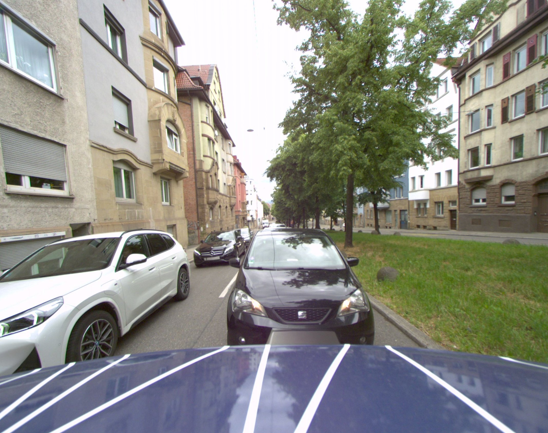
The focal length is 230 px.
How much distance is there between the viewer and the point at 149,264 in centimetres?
400

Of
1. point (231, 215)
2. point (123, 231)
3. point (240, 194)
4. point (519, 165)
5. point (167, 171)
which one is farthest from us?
point (240, 194)

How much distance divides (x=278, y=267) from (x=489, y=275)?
500cm

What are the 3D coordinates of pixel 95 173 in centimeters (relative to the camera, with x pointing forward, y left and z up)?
(877, 679, 161)

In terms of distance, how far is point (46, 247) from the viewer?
6.58 metres

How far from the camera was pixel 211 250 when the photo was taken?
30.0 ft

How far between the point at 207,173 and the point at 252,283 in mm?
21596

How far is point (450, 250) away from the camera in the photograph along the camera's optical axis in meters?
9.29

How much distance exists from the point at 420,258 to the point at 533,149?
56.1 ft

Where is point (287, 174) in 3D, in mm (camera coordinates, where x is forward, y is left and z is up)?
(15994, -792, 2814)

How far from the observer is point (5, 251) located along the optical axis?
554 centimetres

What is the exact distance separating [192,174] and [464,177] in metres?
26.0

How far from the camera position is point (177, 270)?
490cm

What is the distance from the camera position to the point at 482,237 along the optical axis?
18.3m

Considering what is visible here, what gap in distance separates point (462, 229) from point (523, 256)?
64.1ft

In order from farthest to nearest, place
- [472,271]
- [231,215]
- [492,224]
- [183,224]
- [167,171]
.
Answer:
[231,215], [492,224], [183,224], [167,171], [472,271]

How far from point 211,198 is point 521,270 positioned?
848 inches

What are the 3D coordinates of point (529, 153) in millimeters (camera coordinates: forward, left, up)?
(17439, -18085, 4463)

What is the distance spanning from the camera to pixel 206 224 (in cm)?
2230

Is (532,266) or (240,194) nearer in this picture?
(532,266)

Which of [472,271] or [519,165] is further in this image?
[519,165]

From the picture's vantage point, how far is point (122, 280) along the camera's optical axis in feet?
10.4

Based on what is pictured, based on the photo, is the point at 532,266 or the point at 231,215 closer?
the point at 532,266
